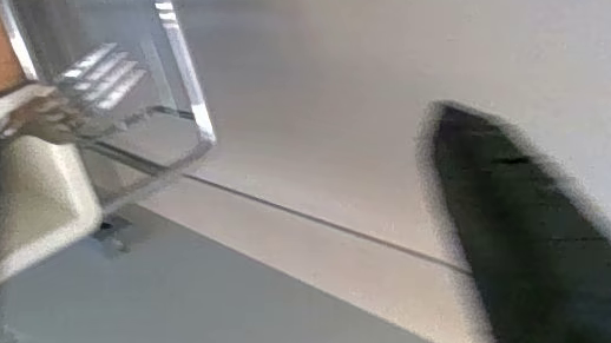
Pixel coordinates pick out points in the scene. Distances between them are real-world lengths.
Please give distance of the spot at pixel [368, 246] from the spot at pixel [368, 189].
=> 55 mm
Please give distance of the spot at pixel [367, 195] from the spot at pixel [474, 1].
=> 174 mm
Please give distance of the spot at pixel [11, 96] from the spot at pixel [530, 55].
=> 233 mm
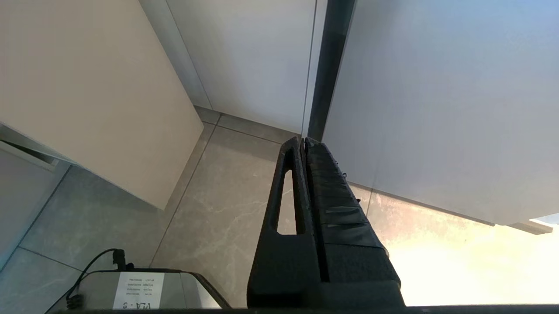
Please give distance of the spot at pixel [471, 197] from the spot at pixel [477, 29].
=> 529 mm
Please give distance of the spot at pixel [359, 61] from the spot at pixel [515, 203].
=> 580 mm
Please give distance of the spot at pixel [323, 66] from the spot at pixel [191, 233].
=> 600 mm
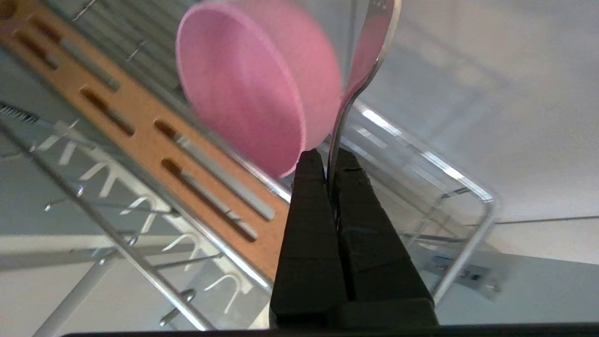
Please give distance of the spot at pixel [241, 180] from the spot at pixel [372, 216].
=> 151 mm
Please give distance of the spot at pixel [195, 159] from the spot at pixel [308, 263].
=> 182 mm
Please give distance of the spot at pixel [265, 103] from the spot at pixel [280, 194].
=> 81 mm
